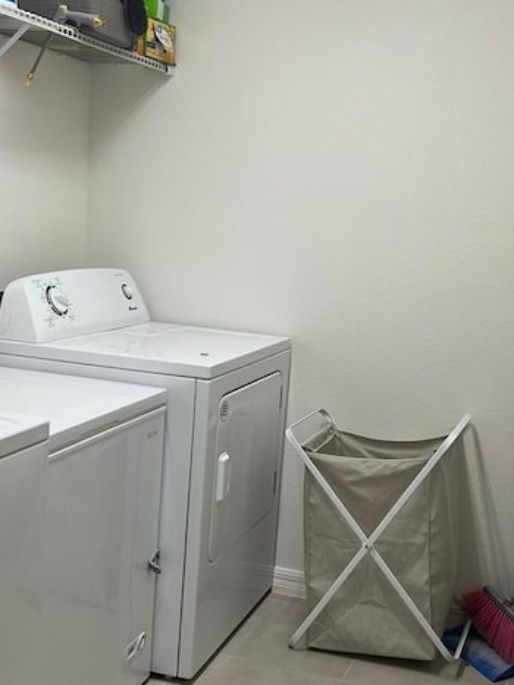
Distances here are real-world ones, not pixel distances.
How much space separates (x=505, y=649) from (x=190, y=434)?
122cm

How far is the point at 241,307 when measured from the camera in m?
3.17

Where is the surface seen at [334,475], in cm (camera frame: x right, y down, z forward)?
(23, 41, 274)

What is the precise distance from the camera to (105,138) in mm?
3259

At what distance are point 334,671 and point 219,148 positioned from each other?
1.74m

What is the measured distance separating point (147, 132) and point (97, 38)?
0.53 meters

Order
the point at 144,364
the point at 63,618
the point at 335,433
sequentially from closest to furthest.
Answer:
the point at 63,618
the point at 144,364
the point at 335,433

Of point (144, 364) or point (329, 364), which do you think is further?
point (329, 364)

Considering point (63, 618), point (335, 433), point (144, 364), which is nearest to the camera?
point (63, 618)

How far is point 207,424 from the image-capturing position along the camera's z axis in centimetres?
250

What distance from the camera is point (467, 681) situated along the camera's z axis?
268 cm

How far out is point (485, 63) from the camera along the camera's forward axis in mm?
2830

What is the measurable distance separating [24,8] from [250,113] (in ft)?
2.55

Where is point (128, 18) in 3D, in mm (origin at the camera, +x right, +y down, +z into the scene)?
(-382, -971, 2809)

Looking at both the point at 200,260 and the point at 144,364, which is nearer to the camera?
the point at 144,364

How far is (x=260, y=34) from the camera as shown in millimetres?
3045

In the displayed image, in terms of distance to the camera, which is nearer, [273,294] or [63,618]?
[63,618]

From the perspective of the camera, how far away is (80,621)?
2.17 metres

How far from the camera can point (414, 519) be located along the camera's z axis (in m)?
2.72

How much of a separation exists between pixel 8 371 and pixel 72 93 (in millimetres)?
1072

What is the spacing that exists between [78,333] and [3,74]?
2.60 ft

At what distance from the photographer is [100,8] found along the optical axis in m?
2.65

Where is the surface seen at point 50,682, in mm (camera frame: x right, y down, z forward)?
(-465, 772, 2074)
